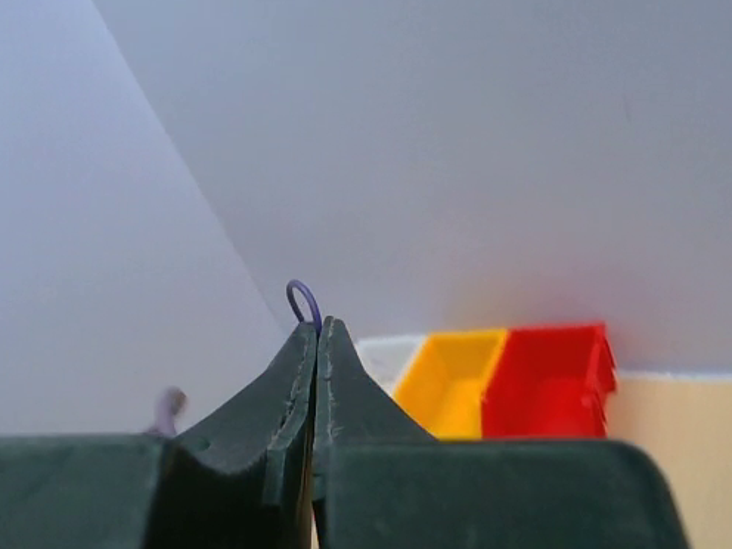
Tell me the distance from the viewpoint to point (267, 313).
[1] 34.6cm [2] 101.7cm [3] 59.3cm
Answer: [2] 101.7cm
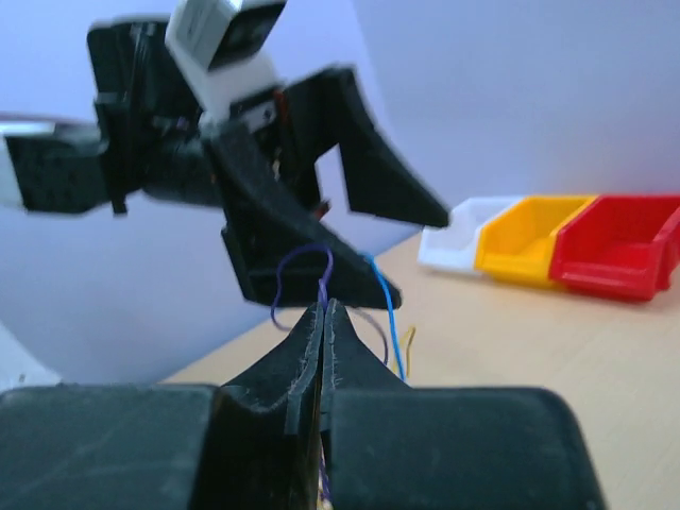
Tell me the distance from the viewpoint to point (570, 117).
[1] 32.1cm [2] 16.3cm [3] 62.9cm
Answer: [3] 62.9cm
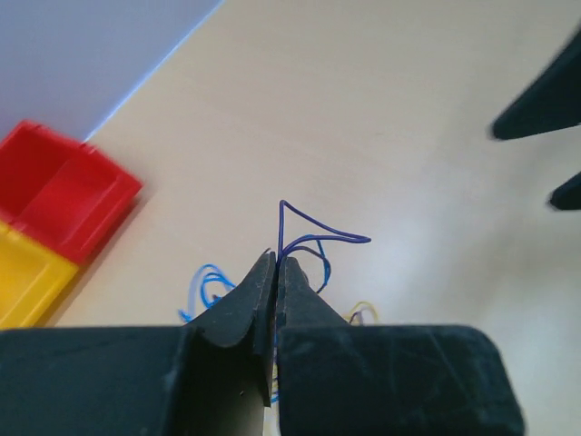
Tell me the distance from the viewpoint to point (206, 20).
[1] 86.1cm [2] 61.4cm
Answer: [2] 61.4cm
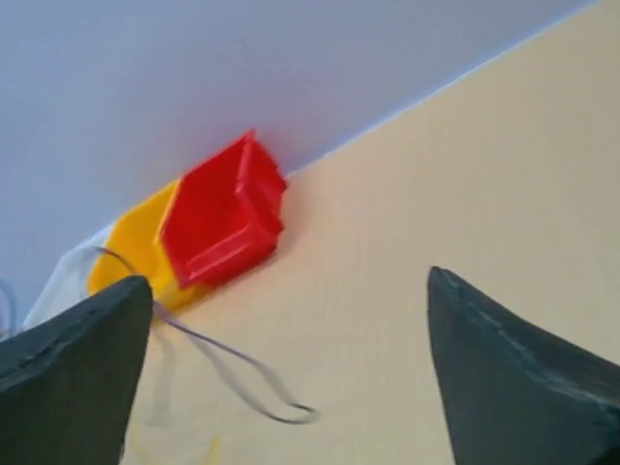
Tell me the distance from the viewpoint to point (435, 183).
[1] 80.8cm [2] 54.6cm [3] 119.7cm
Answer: [2] 54.6cm
